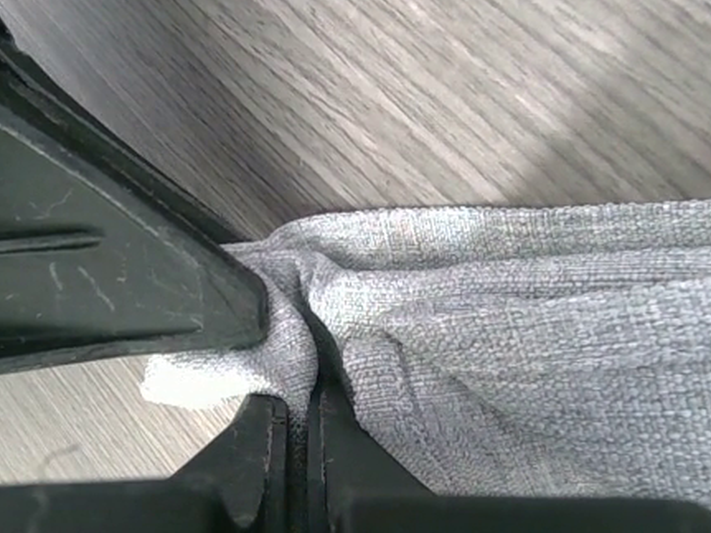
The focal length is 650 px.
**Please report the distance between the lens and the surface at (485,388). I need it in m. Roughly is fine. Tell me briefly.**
The camera sees the surface at (485,388) at a depth of 0.12 m.

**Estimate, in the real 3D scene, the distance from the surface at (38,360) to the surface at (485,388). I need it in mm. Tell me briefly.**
The Euclidean distance from the surface at (38,360) to the surface at (485,388) measures 83 mm.

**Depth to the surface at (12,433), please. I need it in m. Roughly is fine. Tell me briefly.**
From the viewpoint of this photo, the surface at (12,433) is 0.27 m away.

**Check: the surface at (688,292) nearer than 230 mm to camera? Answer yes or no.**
yes

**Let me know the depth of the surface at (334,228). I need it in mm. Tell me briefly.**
From where the picture was taken, the surface at (334,228) is about 137 mm away.

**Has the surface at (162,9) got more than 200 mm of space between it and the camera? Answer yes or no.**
no

